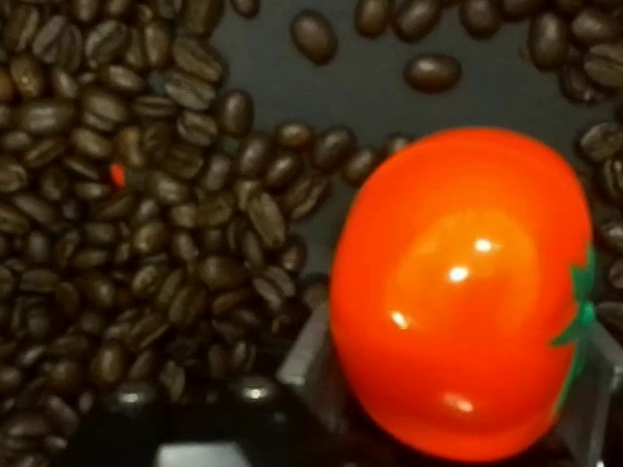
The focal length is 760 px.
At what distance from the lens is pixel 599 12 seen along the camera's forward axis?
0.544 feet

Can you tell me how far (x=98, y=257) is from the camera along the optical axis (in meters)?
0.185

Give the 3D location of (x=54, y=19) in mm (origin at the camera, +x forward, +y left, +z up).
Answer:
(175, 59, 49)

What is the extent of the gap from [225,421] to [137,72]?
9.5cm

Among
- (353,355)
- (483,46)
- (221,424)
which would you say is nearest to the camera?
(221,424)

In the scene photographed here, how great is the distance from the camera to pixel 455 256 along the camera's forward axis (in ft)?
0.414

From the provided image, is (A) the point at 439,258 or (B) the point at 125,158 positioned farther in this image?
(B) the point at 125,158

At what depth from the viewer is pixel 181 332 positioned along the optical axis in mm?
183

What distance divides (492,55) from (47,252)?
115mm

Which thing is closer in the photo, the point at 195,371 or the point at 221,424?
the point at 221,424

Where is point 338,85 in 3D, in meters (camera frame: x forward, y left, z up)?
(0.176, -0.006, 0.034)

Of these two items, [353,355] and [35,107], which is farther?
[35,107]

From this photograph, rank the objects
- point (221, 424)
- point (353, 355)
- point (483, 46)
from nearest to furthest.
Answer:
point (221, 424) < point (353, 355) < point (483, 46)

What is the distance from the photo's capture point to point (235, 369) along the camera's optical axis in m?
0.187

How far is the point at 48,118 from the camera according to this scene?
177mm

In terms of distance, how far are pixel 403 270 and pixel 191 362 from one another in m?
0.078

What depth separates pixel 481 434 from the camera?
138 mm

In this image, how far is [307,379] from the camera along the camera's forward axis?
128 millimetres

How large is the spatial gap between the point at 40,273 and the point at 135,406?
0.082 metres

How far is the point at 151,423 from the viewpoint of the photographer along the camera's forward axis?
0.361 feet

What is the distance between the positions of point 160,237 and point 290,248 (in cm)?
3.2

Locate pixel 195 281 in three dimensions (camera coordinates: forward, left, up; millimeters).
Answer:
(182, 28, -12)

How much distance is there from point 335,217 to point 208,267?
0.033 metres
